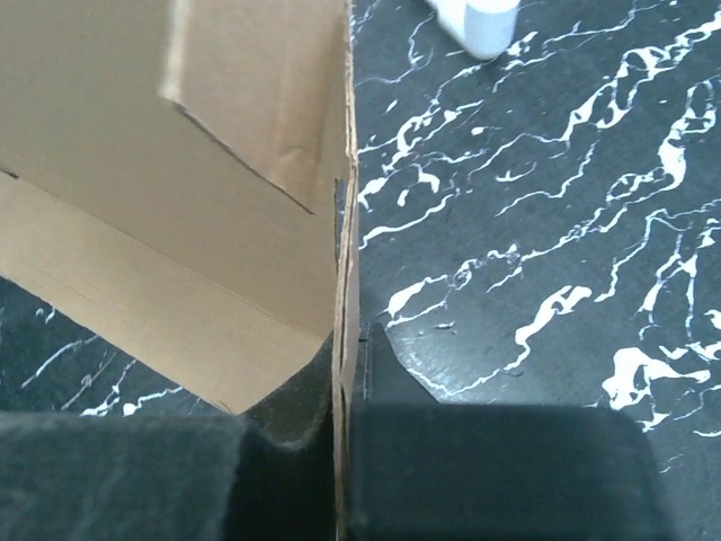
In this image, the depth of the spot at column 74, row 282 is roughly 30.6cm.
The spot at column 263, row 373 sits 27.7cm from the camera.
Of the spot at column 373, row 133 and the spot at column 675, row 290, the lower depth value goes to the spot at column 675, row 290.
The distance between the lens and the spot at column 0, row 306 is 30.8cm.
